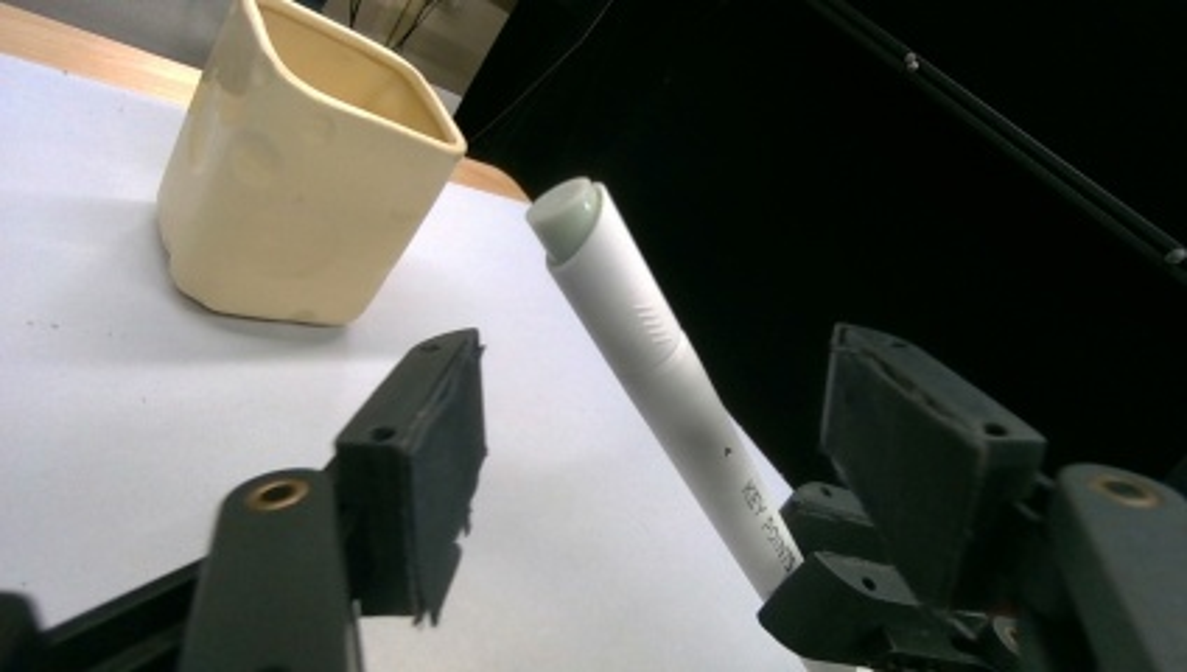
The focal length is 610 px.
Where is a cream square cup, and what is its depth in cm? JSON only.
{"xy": [320, 149], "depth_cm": 20.9}
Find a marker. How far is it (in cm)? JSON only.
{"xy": [600, 270], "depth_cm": 8.4}
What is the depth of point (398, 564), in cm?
6.9
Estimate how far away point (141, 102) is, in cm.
31.8
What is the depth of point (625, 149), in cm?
149.5
